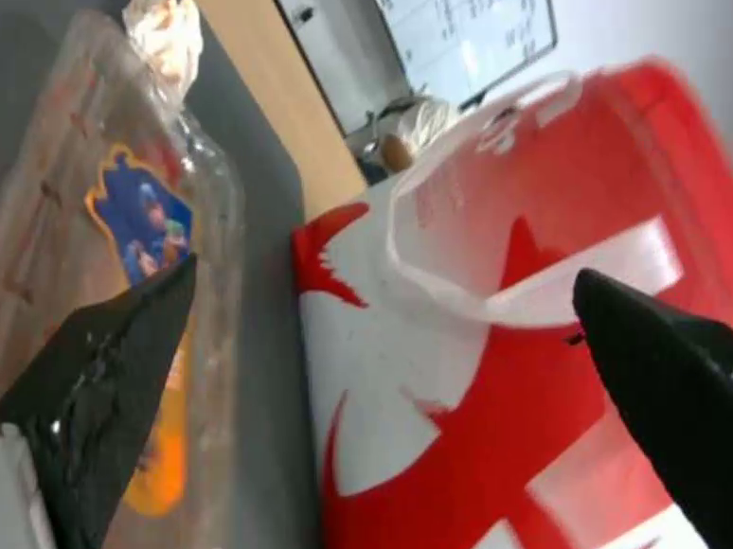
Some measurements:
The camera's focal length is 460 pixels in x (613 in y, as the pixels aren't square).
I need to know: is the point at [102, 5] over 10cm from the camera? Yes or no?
Yes.

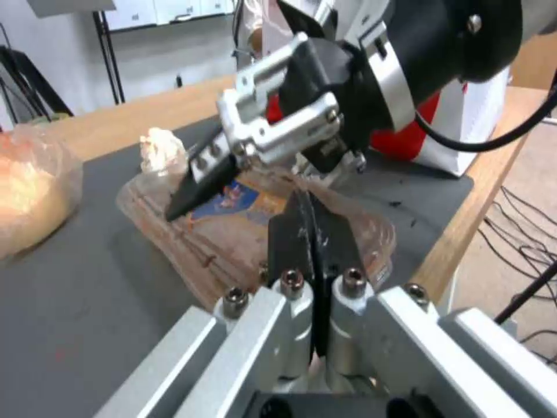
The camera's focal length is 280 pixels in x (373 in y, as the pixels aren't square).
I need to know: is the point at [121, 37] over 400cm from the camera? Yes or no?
No.

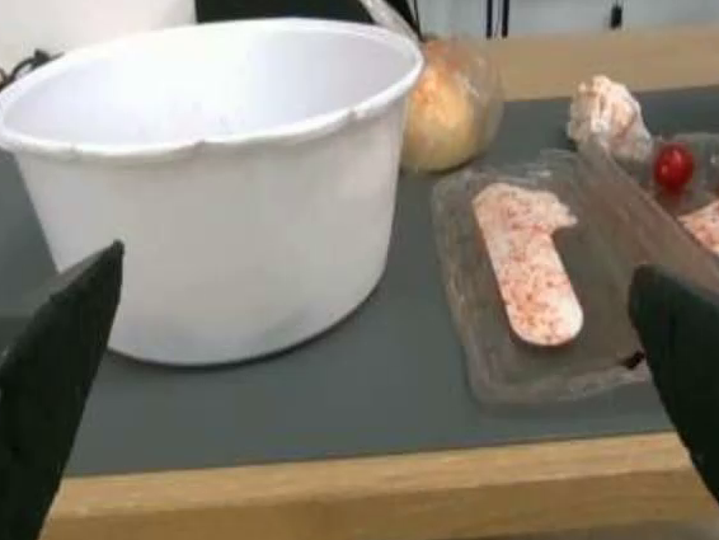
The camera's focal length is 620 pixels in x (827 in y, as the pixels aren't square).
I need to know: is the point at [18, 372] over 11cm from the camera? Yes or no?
No.

